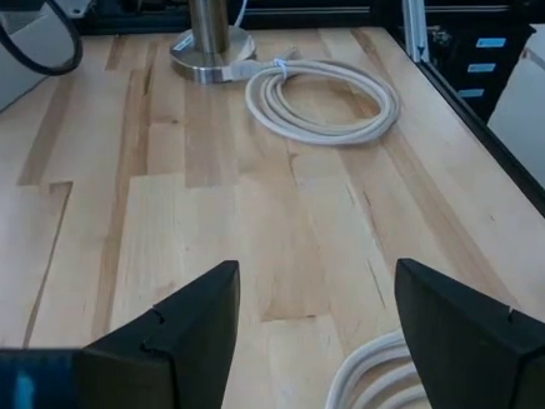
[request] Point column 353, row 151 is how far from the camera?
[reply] The depth is 14.3in.
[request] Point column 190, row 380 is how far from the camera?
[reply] The depth is 2.7in.
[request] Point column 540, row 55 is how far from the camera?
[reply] The depth is 106.2in.
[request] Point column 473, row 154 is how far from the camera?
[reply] The depth is 14.5in.
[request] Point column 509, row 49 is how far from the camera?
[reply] The depth is 24.5in.
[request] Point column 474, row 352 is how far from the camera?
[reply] The depth is 2.7in.
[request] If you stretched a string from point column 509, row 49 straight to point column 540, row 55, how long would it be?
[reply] Just about 104.3in.
